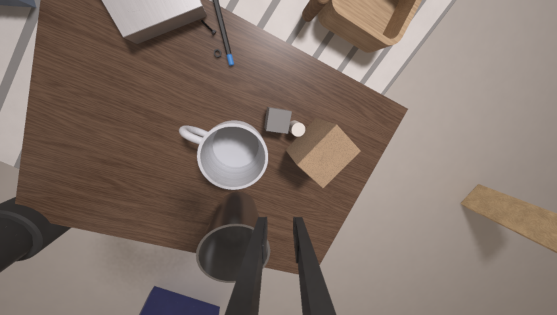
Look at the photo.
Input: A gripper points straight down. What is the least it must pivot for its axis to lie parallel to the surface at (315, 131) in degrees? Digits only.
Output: 0
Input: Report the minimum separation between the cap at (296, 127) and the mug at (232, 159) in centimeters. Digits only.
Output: 4.5
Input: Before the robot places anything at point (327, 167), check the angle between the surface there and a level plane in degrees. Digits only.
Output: 0
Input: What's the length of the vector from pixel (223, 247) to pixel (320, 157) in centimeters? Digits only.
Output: 19.9
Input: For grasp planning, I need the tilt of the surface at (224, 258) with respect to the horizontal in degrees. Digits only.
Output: 83
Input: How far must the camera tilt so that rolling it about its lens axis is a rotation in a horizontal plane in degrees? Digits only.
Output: 20
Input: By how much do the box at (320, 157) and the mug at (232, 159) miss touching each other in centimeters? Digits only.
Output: 3.8
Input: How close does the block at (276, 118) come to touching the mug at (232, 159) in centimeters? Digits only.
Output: 1.0
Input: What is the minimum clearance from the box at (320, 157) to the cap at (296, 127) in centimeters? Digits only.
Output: 0.6
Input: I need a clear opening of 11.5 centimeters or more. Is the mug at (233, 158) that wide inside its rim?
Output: nope
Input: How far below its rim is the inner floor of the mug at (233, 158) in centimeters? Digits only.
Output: 6.5
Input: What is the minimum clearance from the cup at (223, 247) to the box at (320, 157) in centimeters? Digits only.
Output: 9.2
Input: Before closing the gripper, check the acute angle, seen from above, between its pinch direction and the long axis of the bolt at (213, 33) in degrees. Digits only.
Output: 43
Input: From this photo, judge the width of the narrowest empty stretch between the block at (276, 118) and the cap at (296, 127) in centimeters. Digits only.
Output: 0.5
